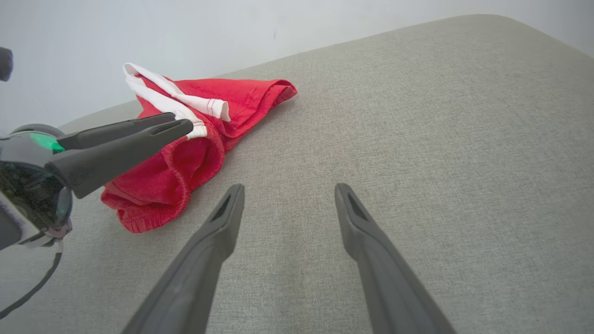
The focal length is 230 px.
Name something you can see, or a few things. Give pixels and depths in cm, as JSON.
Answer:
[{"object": "garment", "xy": [246, 95], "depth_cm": 25.7}]

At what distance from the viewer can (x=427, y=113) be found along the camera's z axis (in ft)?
0.741

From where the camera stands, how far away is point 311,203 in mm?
196

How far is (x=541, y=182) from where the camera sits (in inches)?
6.32

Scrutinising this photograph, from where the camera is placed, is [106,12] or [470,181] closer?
[470,181]

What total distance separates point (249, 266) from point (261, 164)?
9.6cm

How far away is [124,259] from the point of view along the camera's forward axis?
0.688 ft

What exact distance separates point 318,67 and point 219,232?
318 millimetres

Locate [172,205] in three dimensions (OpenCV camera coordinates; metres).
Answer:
(-0.116, 0.037, 0.213)

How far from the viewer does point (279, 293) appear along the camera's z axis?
0.166 metres

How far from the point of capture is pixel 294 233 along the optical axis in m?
0.186

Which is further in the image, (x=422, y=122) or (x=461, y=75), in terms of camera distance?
(x=461, y=75)

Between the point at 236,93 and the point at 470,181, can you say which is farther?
the point at 236,93

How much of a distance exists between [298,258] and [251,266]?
0.126 ft

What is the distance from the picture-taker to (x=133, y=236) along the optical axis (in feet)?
0.724

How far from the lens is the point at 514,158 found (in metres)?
0.176

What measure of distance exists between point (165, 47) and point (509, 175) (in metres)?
0.693

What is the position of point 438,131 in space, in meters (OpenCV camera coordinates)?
(0.133, -0.031, 0.209)
